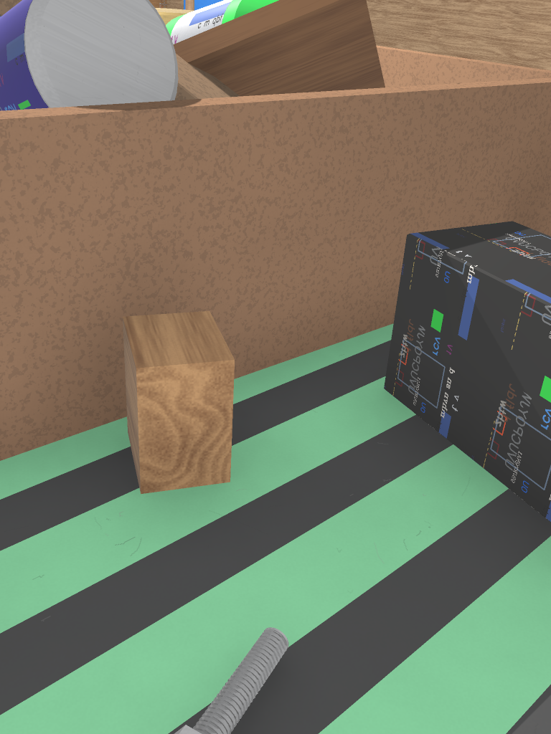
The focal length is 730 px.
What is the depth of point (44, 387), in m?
0.267
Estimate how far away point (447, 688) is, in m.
0.192
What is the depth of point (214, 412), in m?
0.248
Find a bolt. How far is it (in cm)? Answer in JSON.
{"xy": [242, 685], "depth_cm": 17.8}
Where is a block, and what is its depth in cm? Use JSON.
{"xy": [179, 400], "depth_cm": 24.2}
